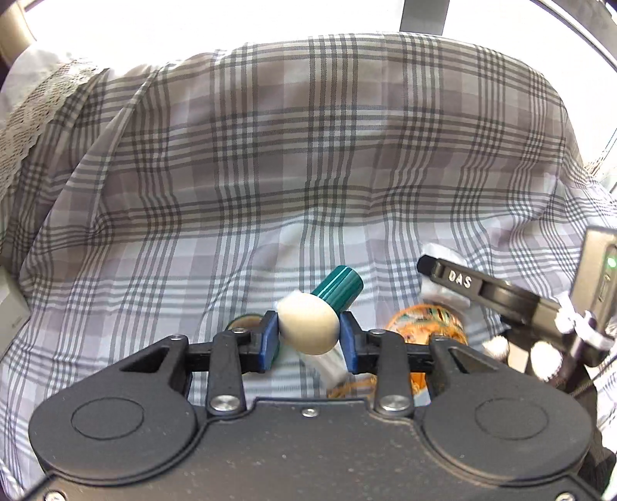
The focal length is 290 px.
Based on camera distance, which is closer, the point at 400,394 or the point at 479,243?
the point at 400,394

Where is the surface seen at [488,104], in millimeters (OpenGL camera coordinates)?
(209, 174, -258)

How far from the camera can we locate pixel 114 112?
22.0 cm

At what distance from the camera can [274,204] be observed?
31.3cm

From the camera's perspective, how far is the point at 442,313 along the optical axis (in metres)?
0.221

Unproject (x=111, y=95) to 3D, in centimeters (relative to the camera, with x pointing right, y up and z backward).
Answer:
(-20.9, 16.4, -21.3)

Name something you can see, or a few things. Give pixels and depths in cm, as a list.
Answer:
- dark teal cylindrical stem (336,289): 15.7 cm

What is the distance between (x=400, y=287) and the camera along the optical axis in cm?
28.2

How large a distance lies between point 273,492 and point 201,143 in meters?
0.291

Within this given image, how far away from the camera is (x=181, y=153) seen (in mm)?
263

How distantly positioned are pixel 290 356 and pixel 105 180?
275 millimetres

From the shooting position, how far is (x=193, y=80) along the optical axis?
0.758ft

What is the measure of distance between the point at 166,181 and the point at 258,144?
11.1 centimetres

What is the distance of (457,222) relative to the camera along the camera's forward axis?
0.337m

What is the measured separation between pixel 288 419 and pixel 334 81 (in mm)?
275

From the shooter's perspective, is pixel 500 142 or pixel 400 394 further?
pixel 500 142

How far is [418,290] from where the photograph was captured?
11.04 inches

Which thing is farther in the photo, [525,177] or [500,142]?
[525,177]
